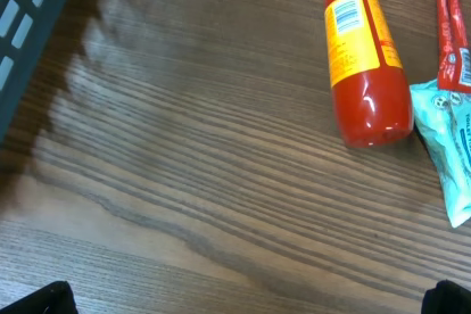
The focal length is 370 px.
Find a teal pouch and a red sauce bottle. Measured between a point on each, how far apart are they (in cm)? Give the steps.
Teal pouch: at (455, 117), depth: about 31.2 cm
Red sauce bottle: at (372, 97), depth: about 28.4 cm
Offset in the image plane: about 8.1 cm
Depth offset = 31.2 - 28.4 = 2.8 cm
Distance = sqrt(offset in the image plane^2 + depth offset^2) = sqrt(8.1^2 + 2.8^2) = 8.6 cm
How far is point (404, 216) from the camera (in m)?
0.334
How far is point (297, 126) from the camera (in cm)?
33.7
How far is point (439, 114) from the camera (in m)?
0.311
